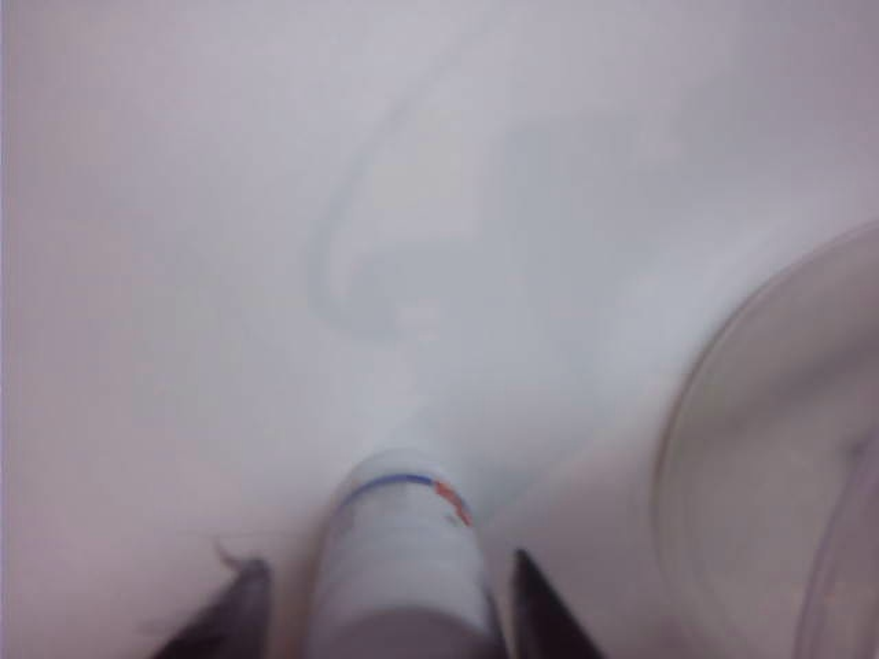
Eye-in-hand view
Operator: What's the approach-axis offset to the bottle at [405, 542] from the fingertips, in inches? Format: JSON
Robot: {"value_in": 0.3}
